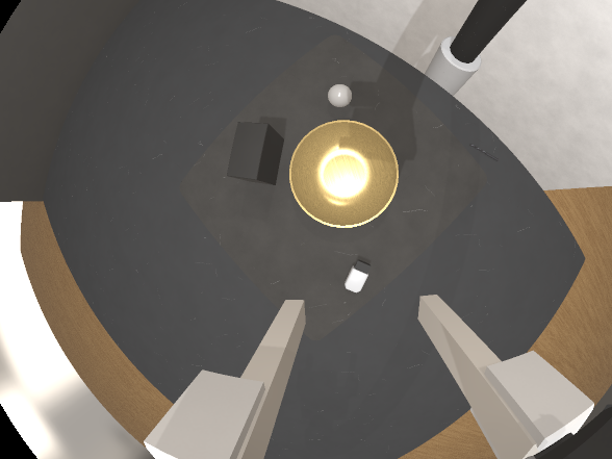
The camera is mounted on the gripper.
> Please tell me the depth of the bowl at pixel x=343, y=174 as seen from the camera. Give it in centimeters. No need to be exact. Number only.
38
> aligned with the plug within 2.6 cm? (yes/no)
no
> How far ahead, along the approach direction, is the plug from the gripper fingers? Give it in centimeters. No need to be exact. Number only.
25
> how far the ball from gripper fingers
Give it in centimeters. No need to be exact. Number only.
33
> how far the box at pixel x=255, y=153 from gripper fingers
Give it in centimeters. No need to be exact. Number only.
26
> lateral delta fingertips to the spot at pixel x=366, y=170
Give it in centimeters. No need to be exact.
right by 3
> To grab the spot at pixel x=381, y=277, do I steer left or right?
right
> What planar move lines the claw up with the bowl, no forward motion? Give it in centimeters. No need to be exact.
left by 1, up by 10
